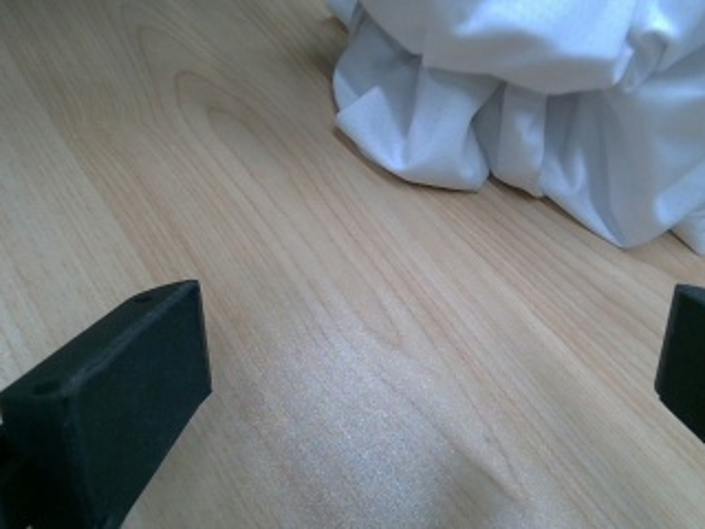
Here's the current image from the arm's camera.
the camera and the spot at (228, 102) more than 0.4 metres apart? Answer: No
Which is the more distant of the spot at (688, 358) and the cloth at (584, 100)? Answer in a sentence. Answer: Given the spot at (688, 358) and the cloth at (584, 100), the farther one from the lens is the cloth at (584, 100).
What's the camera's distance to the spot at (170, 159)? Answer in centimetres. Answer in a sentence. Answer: The z-distance from the camera to the spot at (170, 159) is 14.8 centimetres.
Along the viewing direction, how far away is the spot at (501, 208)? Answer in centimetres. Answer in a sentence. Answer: The estimated depth of the spot at (501, 208) from the camera is 17.8 centimetres.
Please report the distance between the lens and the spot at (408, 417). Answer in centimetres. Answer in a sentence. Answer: The z-distance from the camera to the spot at (408, 417) is 11.7 centimetres.
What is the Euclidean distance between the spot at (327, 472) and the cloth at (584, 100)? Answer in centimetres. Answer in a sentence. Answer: Measured in 3D, the distance from the spot at (327, 472) to the cloth at (584, 100) is 14.8 centimetres.
